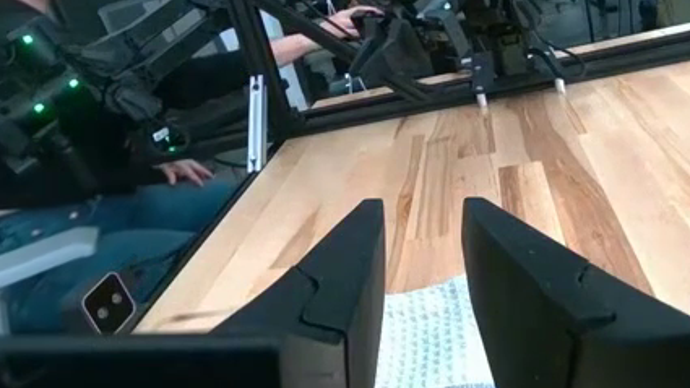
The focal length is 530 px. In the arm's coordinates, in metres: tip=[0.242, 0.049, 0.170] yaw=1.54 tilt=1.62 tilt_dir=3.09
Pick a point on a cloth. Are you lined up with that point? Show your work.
Cloth: pixel (432, 383)
Where the gripper would land, going straight down: below the picture
Offset right in the picture ≈ -0.027 m
Offset up in the picture ≈ 0.138 m
Picture right, in the arm's axes = (cos(yaw), sin(yaw)) = (cos(1.54), sin(1.54)) = (0.031, 1.000)
Picture up, in the arm's axes = (-sin(yaw), cos(yaw)) = (-1.000, 0.031)
Move = offset right × picture right + offset up × picture up = -0.027 × (0.031, 1.000) + 0.138 × (-1.000, 0.031) = (-0.139, -0.023) m
Goal = tip + move = (0.242, 0.049) + (-0.139, -0.023) = (0.103, 0.026) m
Distance to move = √((-0.139)² + (-0.023)²) = 0.141 m
Lined up (within 0.02 m)? 0.141 ≥ 0.02, so no
